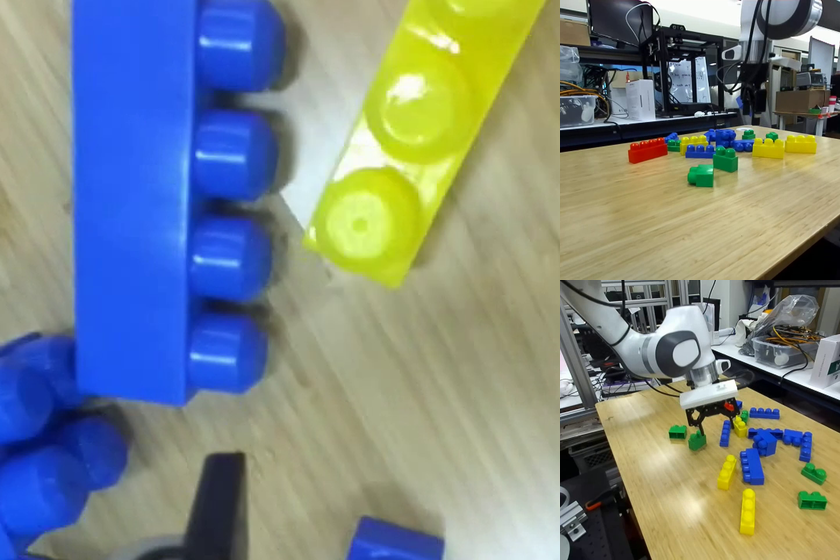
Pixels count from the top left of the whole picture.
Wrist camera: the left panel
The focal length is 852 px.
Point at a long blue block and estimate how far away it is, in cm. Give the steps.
Position in the image: (135, 194)
Edge pixels: (74, 190), (270, 190)
Size in pixels = 270 - 74 = 196 px
Physical size ≈ 6.1 cm
Depth = focal length · physical size / size in pixels = 852 · 6.1 / 196 = 26.5 cm
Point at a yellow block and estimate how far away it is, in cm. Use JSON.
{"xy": [436, 124], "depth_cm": 21.3}
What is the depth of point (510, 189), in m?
0.265
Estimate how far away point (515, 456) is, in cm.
29.2
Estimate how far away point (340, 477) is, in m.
0.311
